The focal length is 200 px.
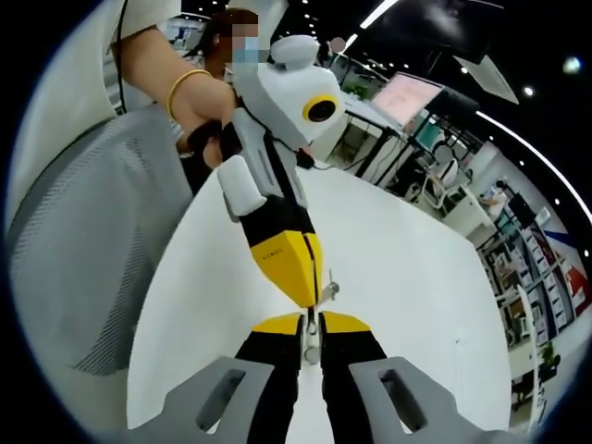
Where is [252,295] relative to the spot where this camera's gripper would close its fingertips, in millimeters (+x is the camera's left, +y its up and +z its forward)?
(67, -22, 98)

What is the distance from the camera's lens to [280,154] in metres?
0.149

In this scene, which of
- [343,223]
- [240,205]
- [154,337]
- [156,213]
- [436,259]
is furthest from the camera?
[436,259]

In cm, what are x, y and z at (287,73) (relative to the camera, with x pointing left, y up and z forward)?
(1.2, 9.9, 9.8)

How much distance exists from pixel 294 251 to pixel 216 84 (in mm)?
139

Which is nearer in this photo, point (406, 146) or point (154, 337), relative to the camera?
point (154, 337)

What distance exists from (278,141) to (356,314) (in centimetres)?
24.9

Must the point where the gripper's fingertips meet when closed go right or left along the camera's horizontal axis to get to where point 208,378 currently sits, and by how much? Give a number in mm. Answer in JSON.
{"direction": "left", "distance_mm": 35}

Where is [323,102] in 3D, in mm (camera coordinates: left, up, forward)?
(-13, 87, 118)

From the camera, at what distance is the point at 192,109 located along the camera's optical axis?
0.384 feet

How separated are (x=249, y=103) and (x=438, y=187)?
7.781 ft

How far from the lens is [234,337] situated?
18.1 cm

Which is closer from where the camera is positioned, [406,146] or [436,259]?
[436,259]

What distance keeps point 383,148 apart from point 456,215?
6.870 ft

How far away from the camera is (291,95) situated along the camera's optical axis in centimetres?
10.7

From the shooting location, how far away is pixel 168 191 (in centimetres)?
23.0

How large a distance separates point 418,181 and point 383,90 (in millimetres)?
1626

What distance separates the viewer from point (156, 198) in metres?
0.210

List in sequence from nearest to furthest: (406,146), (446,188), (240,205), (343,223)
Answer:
(240,205) < (343,223) < (406,146) < (446,188)

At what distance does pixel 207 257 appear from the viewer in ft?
0.745

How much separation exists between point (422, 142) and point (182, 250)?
1931 mm

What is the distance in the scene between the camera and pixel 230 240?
25.8 centimetres

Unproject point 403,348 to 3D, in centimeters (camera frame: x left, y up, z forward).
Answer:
(-16.2, -20.0, 24.7)

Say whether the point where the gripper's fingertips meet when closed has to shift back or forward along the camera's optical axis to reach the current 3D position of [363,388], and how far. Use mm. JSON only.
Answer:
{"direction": "back", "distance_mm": 84}

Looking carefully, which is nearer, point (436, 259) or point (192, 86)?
point (192, 86)

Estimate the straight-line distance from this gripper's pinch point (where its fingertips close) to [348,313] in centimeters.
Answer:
15.8

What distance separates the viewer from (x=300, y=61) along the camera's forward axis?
0.098m
